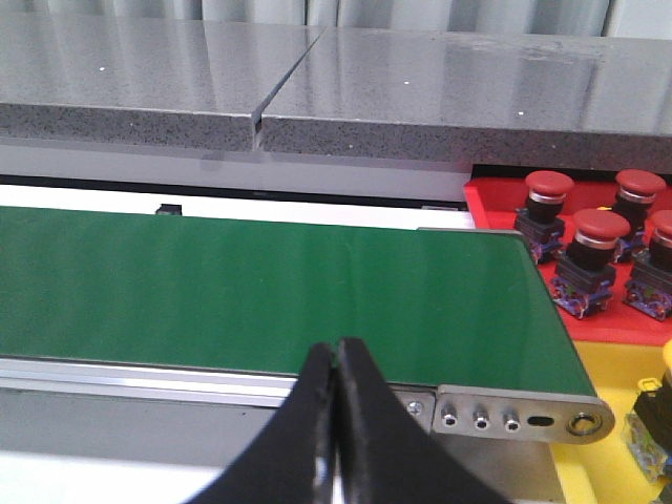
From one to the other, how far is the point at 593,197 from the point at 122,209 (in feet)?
1.567

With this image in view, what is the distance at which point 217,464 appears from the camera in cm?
27.4

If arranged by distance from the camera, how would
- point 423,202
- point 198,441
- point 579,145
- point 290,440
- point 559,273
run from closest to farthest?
1. point 290,440
2. point 198,441
3. point 559,273
4. point 579,145
5. point 423,202

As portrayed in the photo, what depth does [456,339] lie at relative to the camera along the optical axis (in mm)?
263

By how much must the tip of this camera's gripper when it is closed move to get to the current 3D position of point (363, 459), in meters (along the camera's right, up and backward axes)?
(0.003, 0.002, 0.047)

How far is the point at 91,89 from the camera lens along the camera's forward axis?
567 millimetres

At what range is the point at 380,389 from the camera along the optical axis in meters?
0.090

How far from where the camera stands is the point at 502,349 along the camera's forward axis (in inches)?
10.11

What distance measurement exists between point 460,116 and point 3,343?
42.2 centimetres

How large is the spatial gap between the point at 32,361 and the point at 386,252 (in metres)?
0.204

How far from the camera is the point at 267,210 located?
1.748 feet

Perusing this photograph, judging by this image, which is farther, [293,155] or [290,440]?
[293,155]

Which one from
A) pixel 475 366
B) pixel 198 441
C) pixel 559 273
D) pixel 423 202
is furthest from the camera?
pixel 423 202

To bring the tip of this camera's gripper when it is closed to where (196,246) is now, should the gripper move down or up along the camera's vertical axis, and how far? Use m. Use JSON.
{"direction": "up", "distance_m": 0.028}

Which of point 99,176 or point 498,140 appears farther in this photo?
point 99,176

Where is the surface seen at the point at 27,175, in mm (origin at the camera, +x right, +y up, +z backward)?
(-351, 73, -583)

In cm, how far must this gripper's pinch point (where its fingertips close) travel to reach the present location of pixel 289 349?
14.3

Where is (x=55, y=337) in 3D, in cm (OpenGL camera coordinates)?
(-14.3, -4.8, -26.0)

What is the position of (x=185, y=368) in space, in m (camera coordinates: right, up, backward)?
(-0.073, -0.060, -0.244)

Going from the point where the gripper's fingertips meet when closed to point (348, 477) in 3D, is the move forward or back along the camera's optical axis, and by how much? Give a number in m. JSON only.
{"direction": "back", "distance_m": 0.026}

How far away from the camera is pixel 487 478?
262 mm

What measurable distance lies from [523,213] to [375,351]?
0.816ft

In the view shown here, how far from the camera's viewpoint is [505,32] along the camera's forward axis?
1.011 m

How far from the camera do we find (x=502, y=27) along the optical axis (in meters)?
1.011

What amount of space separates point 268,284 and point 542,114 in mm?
363

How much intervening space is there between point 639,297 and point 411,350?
0.232m
